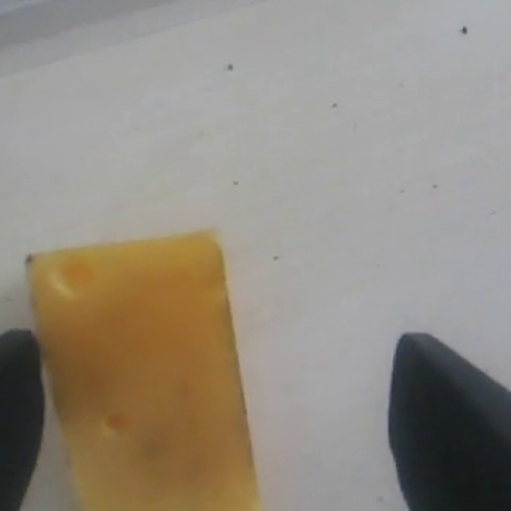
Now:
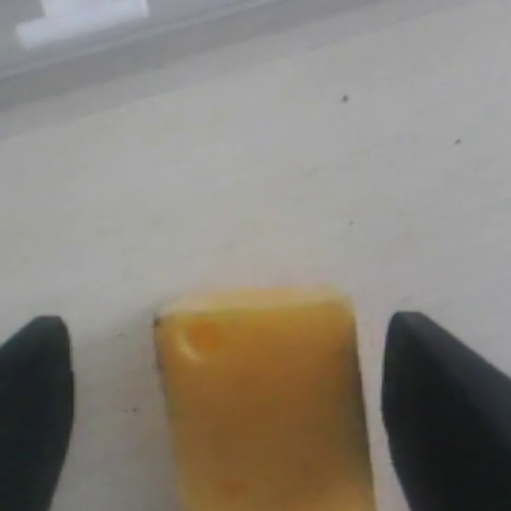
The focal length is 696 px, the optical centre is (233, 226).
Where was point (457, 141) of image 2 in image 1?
[334, 105]
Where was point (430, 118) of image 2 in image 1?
[310, 84]
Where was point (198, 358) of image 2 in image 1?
[70, 294]
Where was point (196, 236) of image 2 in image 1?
[84, 197]
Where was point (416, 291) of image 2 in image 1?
[296, 243]
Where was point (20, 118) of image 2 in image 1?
out of view
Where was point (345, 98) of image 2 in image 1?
[229, 67]
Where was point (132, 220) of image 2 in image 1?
[19, 184]
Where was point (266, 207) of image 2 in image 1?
[153, 169]
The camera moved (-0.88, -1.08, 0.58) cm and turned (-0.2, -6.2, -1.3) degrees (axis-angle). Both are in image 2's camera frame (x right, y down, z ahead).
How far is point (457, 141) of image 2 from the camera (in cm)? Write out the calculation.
Match in image 1: (334, 105)
Lens distortion: small
With the camera's turn undone = (334, 105) rotated by (0.2, 6.2, 1.3) degrees = (415, 103)
Parallax in x = 415 - 457 = -42 px
Pixels from centre = 415 - 233 = 182 px
Depth = (focal length * move right - pixels from centre * move ahead) / parallax = (696 * (-0.88) - 182 * 0.58) / (-42) = (-612.48 - 105.56) / (-42) = -718.04 / (-42) = 17.1 cm
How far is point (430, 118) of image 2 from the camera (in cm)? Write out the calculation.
Match in image 1: (310, 84)
Lens distortion: small
With the camera's turn undone = (310, 84) rotated by (0.2, 6.2, 1.3) degrees = (391, 82)
Parallax in x = 391 - 430 = -39 px
Pixels from centre = 391 - 233 = 158 px
Depth = (focal length * move right - pixels from centre * move ahead) / parallax = (696 * (-0.88) - 158 * 0.58) / (-39) = (-612.48 - 91.64) / (-39) = -704.12 / (-39) = 18.1 cm
